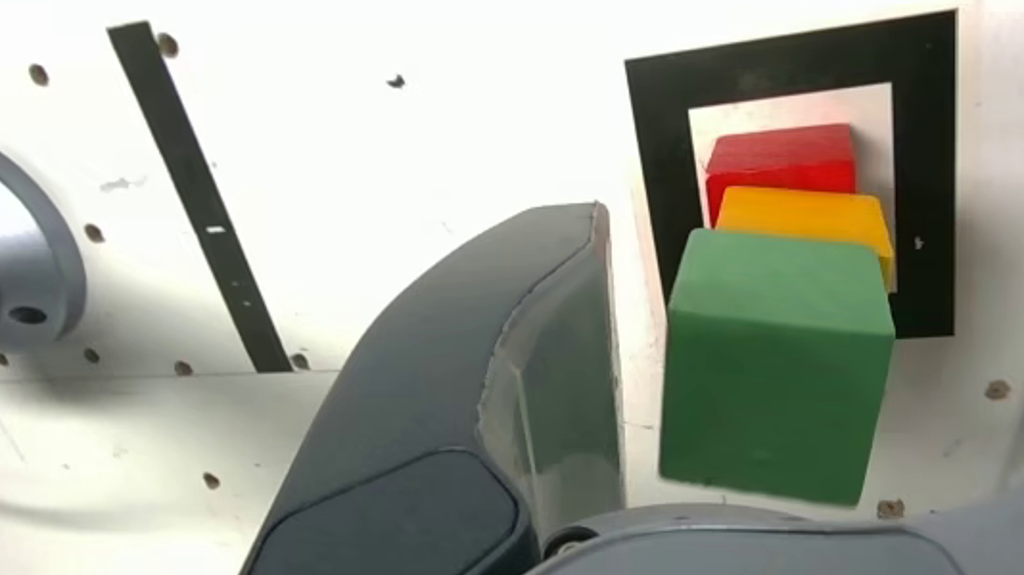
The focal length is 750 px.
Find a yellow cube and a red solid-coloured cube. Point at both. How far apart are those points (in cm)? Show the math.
Yellow cube: at (802, 213), depth ≈ 18.5 cm
Red solid-coloured cube: at (806, 156), depth ≈ 20.8 cm
Difference across the image ≈ 1.9 cm
Depth difference = 20.8 - 18.5 = 2.3 cm
Distance = √(difference across the image² + depth difference²) = √(1.9² + 2.3²) = 3.0 cm
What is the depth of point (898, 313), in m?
0.254
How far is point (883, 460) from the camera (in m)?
0.281
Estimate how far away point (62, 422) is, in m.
0.381
